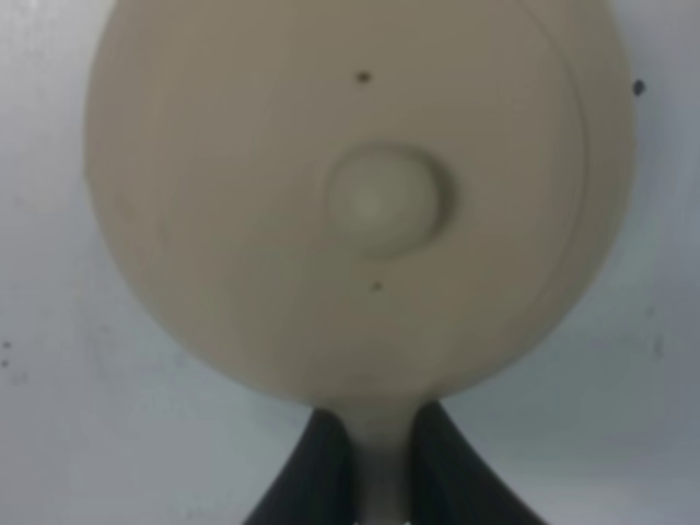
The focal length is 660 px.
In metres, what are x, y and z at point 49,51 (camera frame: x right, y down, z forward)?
(-0.068, -0.048, 0.152)

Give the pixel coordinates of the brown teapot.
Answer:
[350, 186]

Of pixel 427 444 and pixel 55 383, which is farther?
pixel 55 383

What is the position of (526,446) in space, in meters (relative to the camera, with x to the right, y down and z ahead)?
(0.050, 0.053, 0.193)

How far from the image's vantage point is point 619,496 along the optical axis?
0.660 feet

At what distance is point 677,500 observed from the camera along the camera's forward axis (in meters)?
0.203

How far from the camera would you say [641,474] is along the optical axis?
199 millimetres

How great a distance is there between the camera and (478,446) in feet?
0.631

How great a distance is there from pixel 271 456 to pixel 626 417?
0.333 ft

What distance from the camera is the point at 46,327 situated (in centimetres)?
17.3

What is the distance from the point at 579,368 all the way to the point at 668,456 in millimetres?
43

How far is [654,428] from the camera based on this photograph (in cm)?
19.4

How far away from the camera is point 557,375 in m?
0.185

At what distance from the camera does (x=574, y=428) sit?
0.192 m

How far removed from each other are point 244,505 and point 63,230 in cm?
9.3

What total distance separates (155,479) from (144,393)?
0.091 ft

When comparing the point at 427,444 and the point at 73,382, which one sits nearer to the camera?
the point at 427,444
